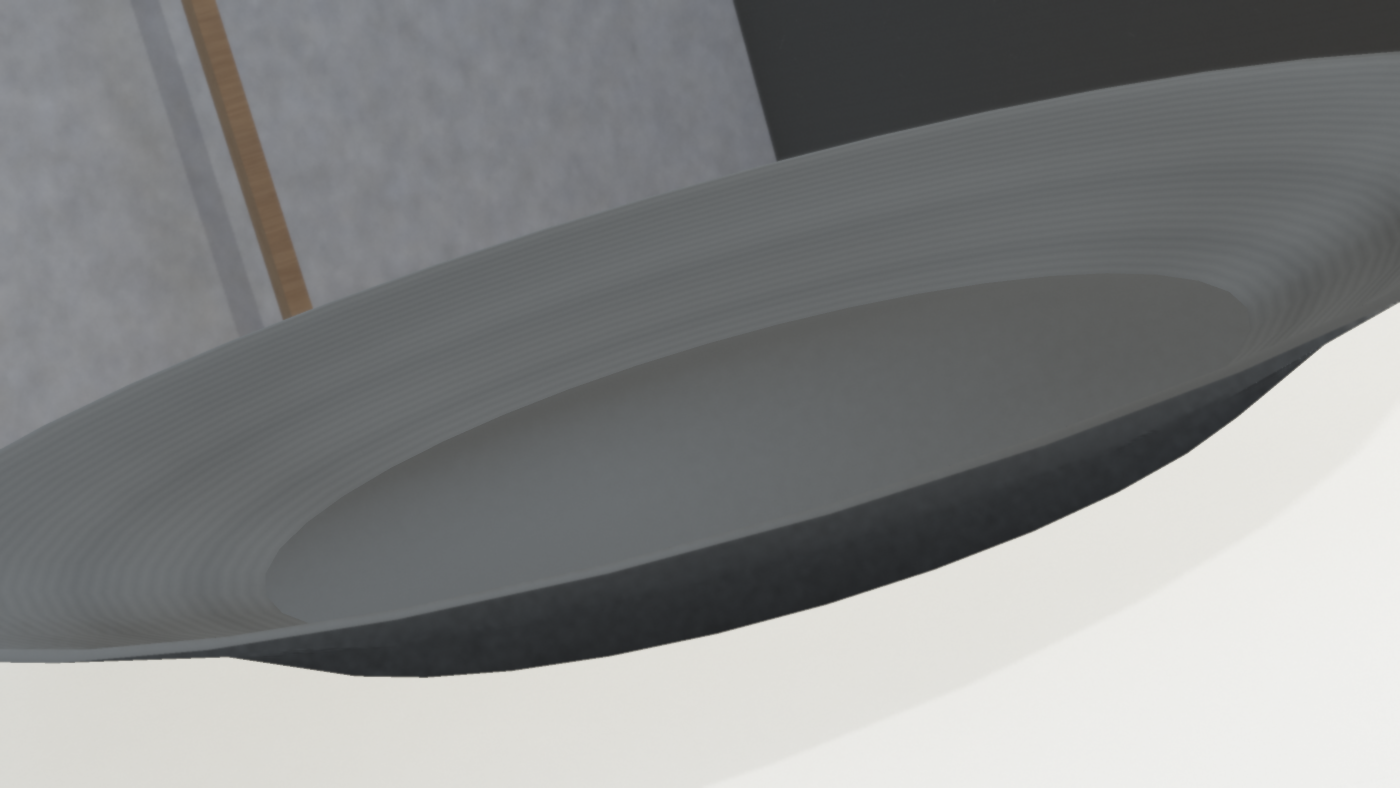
(1) The plate at <720, 390> is it farther from camera than the surface at <527, 713>? (yes/no)
Solution: yes
(2) Guess how far the surface at <378, 722> is from the lens. In cm, please.
Solution: about 27.1 centimeters
(3) What's the difference between how far the surface at <747, 132> is and how far the surface at <963, 351> is from the camera? In cm, please.
Solution: about 429.0 centimeters
